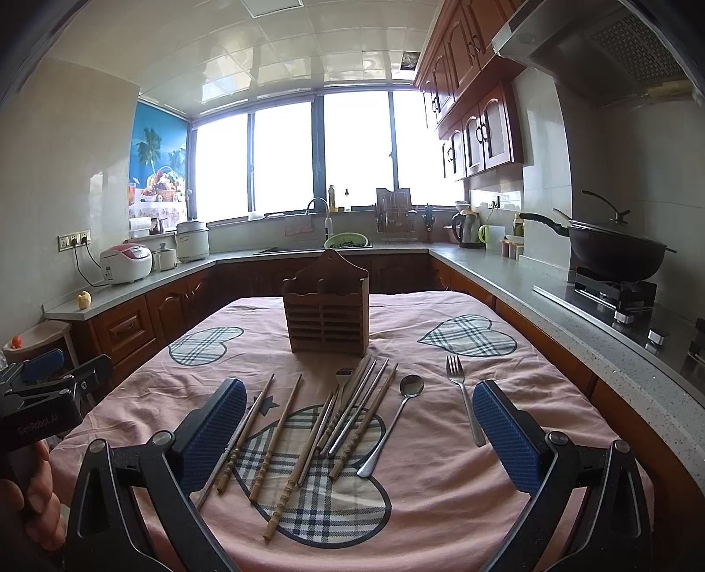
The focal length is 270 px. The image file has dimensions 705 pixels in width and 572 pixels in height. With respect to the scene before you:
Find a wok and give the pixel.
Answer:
[617, 260]

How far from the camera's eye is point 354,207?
2113 millimetres

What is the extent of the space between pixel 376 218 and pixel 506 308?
1491mm

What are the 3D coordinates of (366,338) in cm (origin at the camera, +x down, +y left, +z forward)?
(6.7, -1.6, 48.7)

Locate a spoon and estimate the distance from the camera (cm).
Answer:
(397,418), 30.9 cm

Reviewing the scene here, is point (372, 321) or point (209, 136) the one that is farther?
point (209, 136)

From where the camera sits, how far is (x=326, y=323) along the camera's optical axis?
46.3 cm

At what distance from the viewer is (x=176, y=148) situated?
1779 mm

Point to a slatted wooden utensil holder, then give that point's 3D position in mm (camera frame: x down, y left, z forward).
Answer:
(326, 313), at (20, 53, 457)

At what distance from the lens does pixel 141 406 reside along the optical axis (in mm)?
306

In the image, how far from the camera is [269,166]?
209.5 centimetres

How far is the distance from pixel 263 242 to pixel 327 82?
156.5 centimetres

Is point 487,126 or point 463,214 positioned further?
point 463,214

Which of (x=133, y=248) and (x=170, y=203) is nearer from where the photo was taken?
(x=133, y=248)

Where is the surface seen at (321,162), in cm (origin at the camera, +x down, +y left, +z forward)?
(-118.1, 31.0, 207.0)

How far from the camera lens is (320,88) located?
185.0cm

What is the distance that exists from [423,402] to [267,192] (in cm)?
231.7

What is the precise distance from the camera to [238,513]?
176 mm

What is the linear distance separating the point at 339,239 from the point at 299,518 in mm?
1845

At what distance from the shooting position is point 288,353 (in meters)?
0.487

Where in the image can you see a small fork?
[343, 379]
